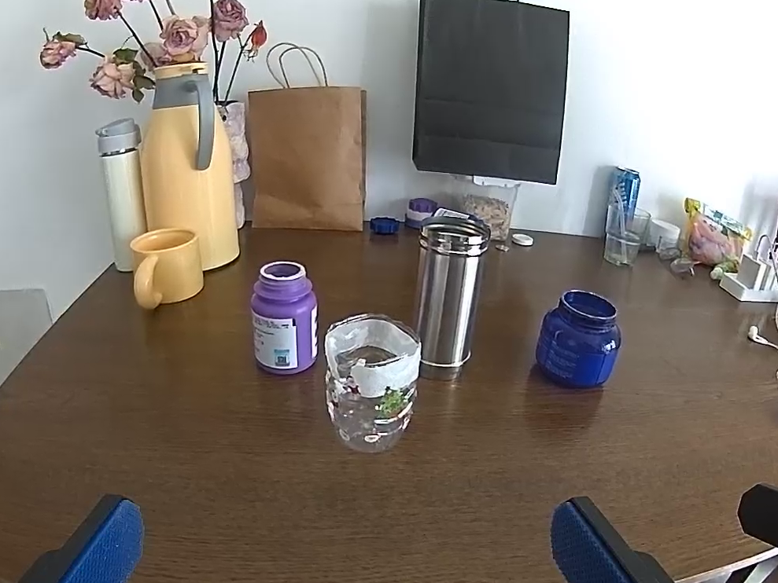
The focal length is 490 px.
Give the true size of the steel cup along its longest axis.
15 centimeters
Give the true size of the purple jar located at (283, 319) along its longest axis.
11 centimeters
Which is closer to the camera if you compare the purple jar located at (283, 319) and the yellow mug?
The purple jar
Would a ruler show the steel cup as wider than 4 centimeters? True or false?
True
Width of the purple jar located at (283, 319) greater than 9 centimeters? True or false?
False
how far between the yellow mug located at (164, 266) and the blue jar located at (577, 339)
47 centimeters
How far away does the blue jar located at (577, 339) sit from the point where this was shot?
43 centimeters
How far away from the viewer does the steel cup sit?
42 centimeters
